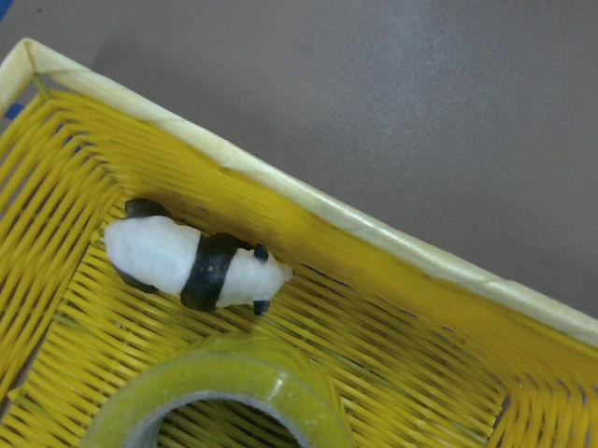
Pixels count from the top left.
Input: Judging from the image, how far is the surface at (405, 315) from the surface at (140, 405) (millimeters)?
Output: 123 millimetres.
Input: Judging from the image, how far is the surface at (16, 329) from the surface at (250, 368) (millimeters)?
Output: 116 millimetres.
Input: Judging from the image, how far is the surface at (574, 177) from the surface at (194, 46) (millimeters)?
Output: 219 millimetres.
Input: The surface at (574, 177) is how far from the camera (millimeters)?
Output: 232 millimetres.
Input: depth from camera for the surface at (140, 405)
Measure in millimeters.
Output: 166 millimetres.
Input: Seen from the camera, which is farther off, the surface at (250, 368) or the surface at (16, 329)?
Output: The surface at (16, 329).
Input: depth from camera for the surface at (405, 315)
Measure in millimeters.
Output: 209 millimetres.
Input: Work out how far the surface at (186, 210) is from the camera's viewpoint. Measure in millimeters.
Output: 211 millimetres.
